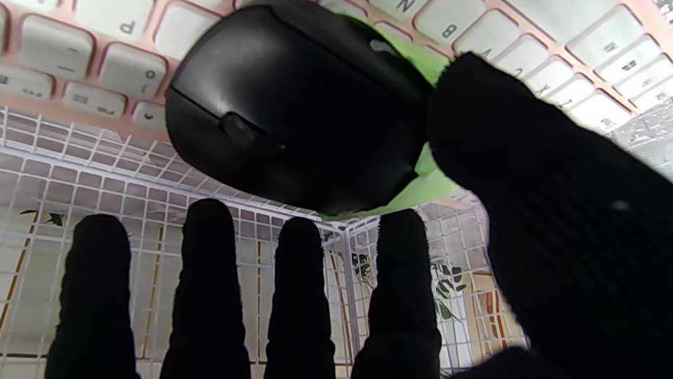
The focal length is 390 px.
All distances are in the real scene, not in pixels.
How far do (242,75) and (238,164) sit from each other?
28 millimetres

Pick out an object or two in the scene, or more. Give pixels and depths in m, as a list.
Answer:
- black mouse (296,103): 0.095 m

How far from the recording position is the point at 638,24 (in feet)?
0.430

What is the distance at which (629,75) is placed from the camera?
152 mm

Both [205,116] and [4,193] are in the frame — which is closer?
[205,116]

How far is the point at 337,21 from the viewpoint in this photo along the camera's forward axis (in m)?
0.093

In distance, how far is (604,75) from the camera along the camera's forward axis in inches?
5.87

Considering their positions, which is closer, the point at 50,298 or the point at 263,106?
the point at 263,106

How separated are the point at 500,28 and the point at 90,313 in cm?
14.4

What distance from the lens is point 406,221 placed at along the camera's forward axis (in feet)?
0.493

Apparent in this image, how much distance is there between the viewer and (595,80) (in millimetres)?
151

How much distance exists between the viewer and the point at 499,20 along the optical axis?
0.378 ft

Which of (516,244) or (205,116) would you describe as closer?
(516,244)

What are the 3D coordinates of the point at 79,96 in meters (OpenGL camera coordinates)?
(-0.076, 0.027, -0.109)

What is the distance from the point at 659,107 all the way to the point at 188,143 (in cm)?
28.3

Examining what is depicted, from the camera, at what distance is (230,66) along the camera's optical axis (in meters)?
0.088

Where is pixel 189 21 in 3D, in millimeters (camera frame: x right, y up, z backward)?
(-37, 42, -95)
